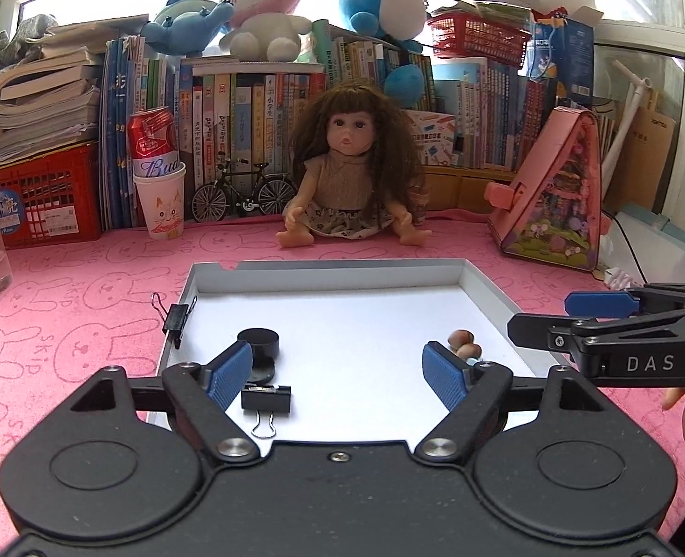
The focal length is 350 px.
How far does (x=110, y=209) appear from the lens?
44.8cm

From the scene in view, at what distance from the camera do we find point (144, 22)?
1.180ft

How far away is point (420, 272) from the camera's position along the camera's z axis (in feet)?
1.242

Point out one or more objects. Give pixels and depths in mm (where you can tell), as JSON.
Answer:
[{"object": "doll", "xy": [351, 179], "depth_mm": 475}, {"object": "can", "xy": [154, 141], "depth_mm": 366}, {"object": "pink triangular toy case", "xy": [556, 193], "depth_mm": 443}, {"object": "shallow white box", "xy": [332, 277], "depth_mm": 357}, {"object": "black binder clip", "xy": [266, 400], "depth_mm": 215}, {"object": "black round lid", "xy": [259, 342]}]

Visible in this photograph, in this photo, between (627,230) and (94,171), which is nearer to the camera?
(94,171)

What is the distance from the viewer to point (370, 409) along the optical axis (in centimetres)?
23.2

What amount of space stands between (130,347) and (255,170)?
1.204 ft

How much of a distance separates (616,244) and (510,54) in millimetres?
442

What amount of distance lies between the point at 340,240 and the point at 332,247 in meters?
0.028

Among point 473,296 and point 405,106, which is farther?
point 405,106

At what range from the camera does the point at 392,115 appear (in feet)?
1.392

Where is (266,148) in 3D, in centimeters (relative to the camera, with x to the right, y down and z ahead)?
(-12.3, -20.9, 52.5)

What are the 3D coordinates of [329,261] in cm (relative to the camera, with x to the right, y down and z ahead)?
(-1.3, -1.7, 35.5)

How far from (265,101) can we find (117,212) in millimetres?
292

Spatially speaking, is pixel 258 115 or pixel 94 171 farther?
pixel 258 115

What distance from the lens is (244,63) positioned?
0.435m

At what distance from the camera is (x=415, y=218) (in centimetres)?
55.3

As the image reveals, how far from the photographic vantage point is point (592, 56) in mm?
533
